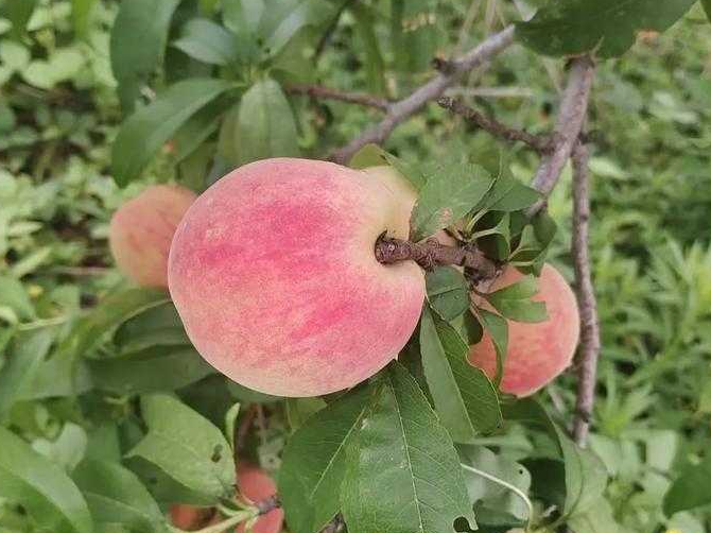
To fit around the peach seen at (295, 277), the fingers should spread 6.5 cm.
